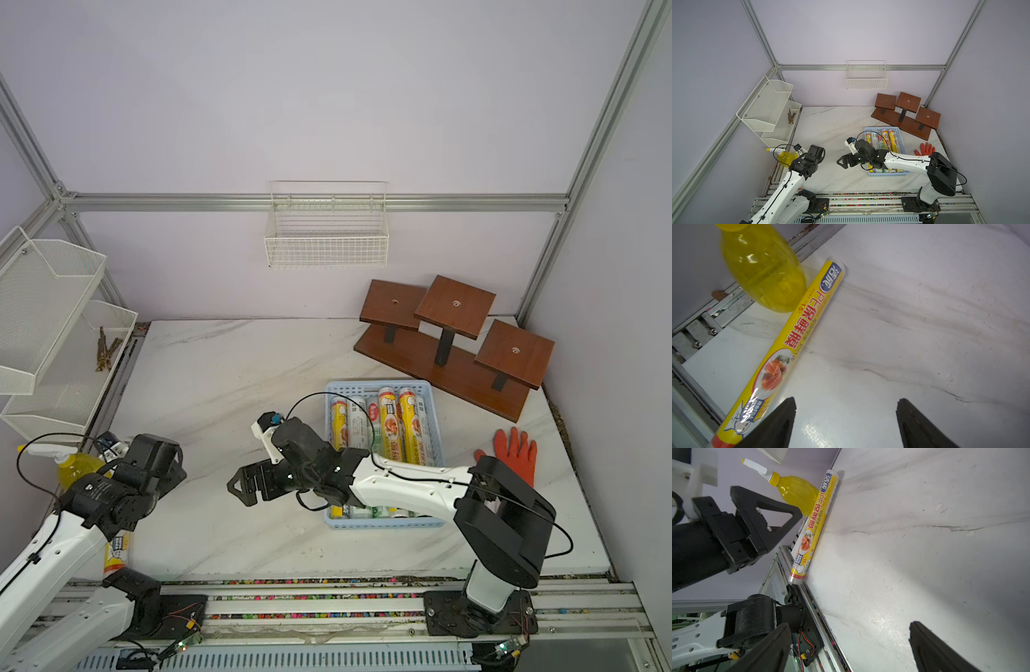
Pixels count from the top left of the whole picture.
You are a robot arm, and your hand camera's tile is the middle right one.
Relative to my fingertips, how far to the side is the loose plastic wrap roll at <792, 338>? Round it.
0.08 metres to the left
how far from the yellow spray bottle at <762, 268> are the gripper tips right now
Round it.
0.16 metres
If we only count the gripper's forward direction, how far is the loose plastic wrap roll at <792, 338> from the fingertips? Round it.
0.10 metres
